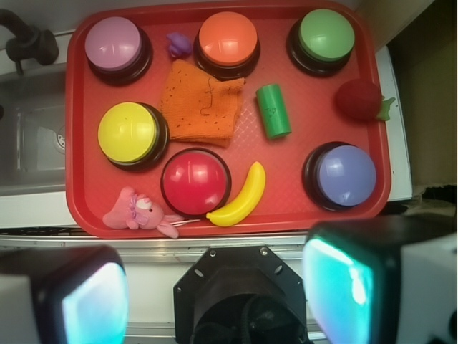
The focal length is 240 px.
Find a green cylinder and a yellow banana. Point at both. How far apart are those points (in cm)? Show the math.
Green cylinder: at (273, 111), depth ≈ 28.2 cm
Yellow banana: at (240, 196), depth ≈ 28.5 cm
Offset in the image plane ≈ 10.9 cm
Depth offset = 28.5 - 28.2 = 0.3 cm
Straight-line distance = √(offset in the image plane² + depth offset²) = √(10.9² + 0.3²) = 10.9 cm
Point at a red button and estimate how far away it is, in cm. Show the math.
Position in the image: (195, 181)
Edge pixels: (164, 197), (226, 166)
Apparent size = √((226 - 164)² + (197 - 166)²) = 69 px
True size ≈ 8.3 cm
Distance from the camera = focal length · true size / apparent size = 240 · 8.3 / 69 = 28.9 cm
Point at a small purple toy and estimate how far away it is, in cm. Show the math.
Position in the image: (178, 44)
Edge pixels: (178, 33), (181, 57)
Apparent size = √((181 - 178)² + (57 - 33)²) = 24 px
True size ≈ 2.9 cm
Distance from the camera = focal length · true size / apparent size = 240 · 2.9 / 24 = 29.0 cm
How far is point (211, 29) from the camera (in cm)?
28.1
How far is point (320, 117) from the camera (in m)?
0.30
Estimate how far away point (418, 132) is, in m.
0.30
